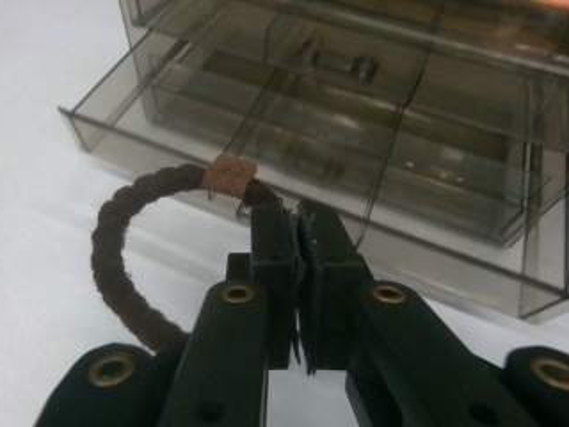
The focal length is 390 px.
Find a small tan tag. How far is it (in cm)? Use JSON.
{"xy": [228, 177], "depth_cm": 10.2}
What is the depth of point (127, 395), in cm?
5.1
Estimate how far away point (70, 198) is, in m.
0.23
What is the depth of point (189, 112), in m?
0.24
